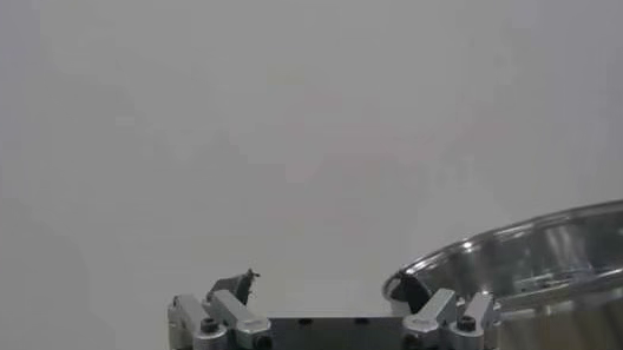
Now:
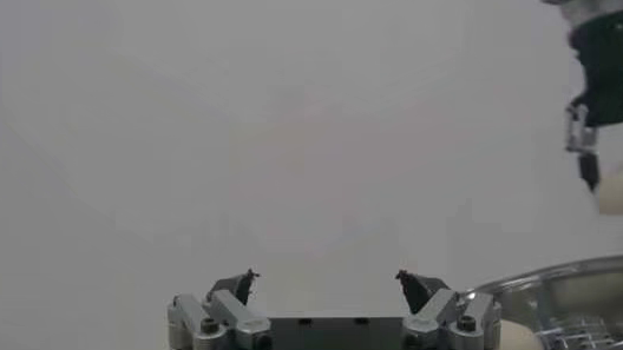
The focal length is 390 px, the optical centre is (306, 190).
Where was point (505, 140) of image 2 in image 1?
[500, 96]
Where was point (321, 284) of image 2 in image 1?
[318, 240]
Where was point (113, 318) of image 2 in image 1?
[115, 277]
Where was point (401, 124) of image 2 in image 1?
[397, 80]
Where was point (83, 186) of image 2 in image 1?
[76, 147]
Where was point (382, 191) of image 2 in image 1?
[378, 148]
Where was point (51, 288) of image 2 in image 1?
[51, 249]
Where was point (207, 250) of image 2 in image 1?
[204, 209]
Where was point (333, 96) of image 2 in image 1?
[327, 51]
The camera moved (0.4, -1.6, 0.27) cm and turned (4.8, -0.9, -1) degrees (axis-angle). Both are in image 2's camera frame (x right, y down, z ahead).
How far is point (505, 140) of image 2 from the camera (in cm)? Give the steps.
Same point in image 1: (500, 96)
Lens distortion: small
Corrected for the turn = (500, 96) rotated by (-4.8, 0.9, 1) degrees = (506, 133)
Shift in y = 133 - 140 = -7 px, too small to triangulate
Depth by eye ≈ 74.6 cm
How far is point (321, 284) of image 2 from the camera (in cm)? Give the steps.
Same point in image 1: (318, 240)
Lens distortion: small
Corrected for the turn = (318, 240) rotated by (-4.8, 0.9, 1) degrees = (323, 274)
Shift in y = 274 - 284 = -10 px
Pixels from centre = 274 - 190 = 84 px
Depth = (focal length · move down - pixels from centre · move ahead) / shift = (390 · (-1.6) - 84 · 0.27) / (-10) = (-624 - 22.68) / (-10) = -646.68 / (-10) = 64.7 cm
